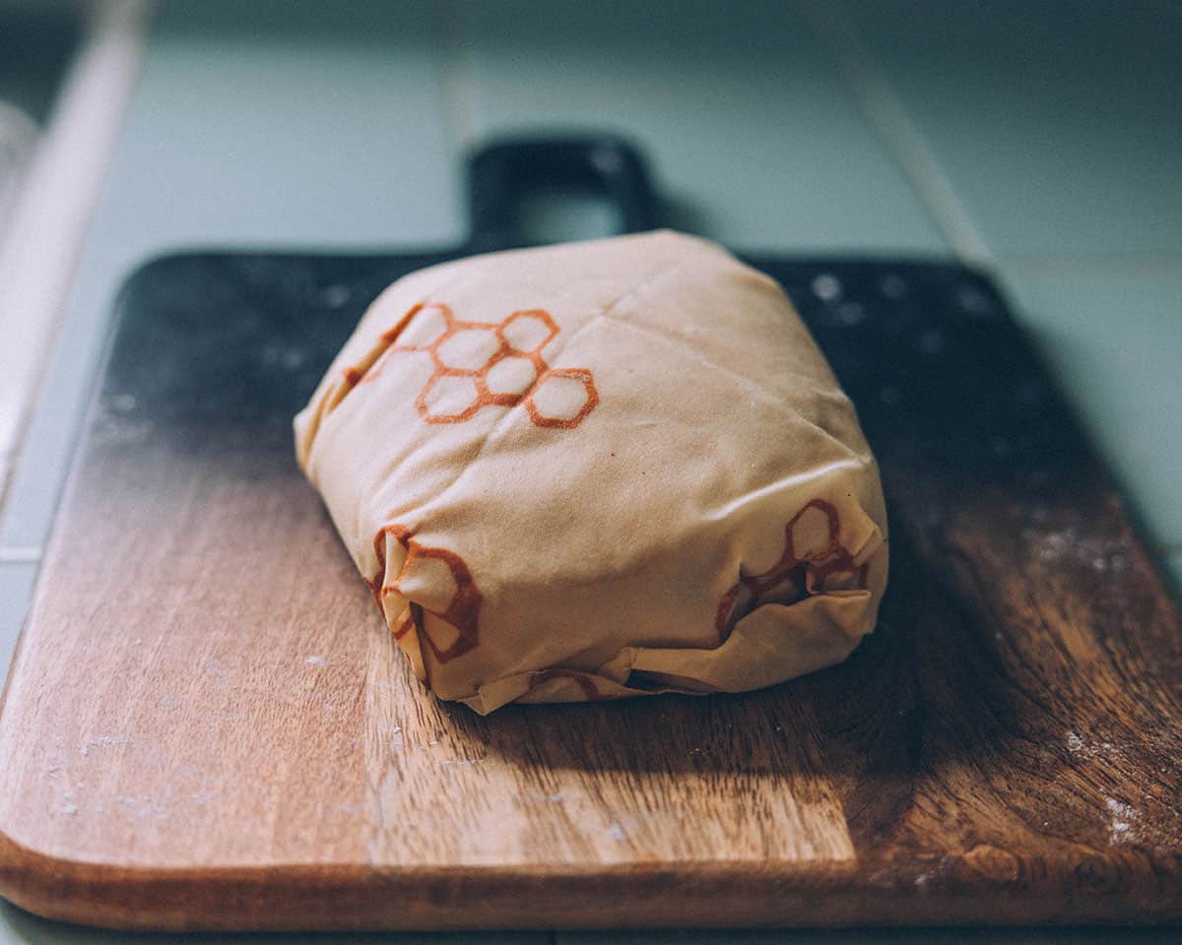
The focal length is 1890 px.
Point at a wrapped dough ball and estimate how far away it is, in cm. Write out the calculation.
Location: (598, 477)
Edge pixels: (305, 411), (882, 543)
Size in pixels = √((882 - 305)² + (543 - 411)²) = 592 px
Real size ≈ 13.0 cm
Distance from the camera = focal length · real size / size in pixels = 1890 · 13.0 / 592 = 41.5 cm
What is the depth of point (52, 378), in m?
0.520
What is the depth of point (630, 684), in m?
0.416
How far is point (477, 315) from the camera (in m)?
0.446
